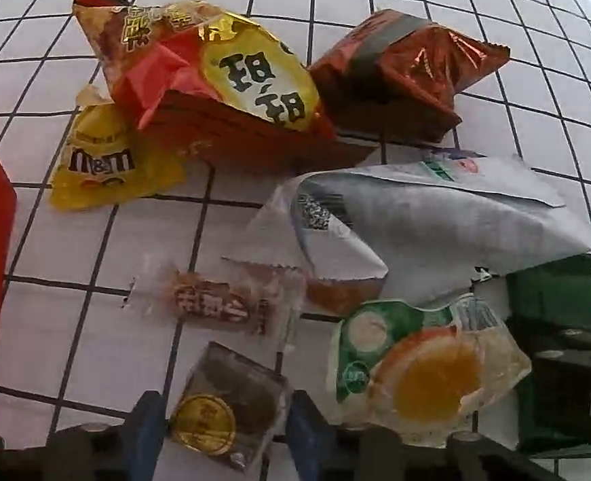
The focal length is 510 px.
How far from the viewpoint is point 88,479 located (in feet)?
0.24

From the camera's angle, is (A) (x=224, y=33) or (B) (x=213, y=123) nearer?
(B) (x=213, y=123)

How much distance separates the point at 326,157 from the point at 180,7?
0.08 m

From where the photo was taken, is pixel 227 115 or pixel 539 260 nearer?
pixel 227 115

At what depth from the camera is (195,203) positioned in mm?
213

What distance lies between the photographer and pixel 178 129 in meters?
0.15

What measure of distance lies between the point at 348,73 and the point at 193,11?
6.9cm

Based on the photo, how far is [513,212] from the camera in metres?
0.17

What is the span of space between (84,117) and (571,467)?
0.24 meters

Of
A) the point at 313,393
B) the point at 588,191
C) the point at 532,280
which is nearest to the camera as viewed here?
the point at 313,393

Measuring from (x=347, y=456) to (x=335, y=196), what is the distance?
0.09m

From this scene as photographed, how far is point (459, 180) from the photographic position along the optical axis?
0.621 feet

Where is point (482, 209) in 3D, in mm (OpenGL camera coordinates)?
(67, 12, -172)

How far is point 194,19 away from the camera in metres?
0.18

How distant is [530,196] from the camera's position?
0.19m

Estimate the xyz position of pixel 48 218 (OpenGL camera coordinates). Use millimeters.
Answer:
(-107, 11, -203)

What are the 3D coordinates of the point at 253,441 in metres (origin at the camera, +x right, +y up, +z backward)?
(-0.011, -0.057, -0.137)

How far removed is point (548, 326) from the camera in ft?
0.61

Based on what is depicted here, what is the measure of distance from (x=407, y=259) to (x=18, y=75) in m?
0.23

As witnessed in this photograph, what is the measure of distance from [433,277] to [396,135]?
0.257 feet

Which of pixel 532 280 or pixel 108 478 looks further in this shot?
pixel 532 280

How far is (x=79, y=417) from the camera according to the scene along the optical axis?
6.33 inches

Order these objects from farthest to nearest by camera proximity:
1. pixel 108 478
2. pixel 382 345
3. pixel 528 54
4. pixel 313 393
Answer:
pixel 528 54, pixel 313 393, pixel 382 345, pixel 108 478
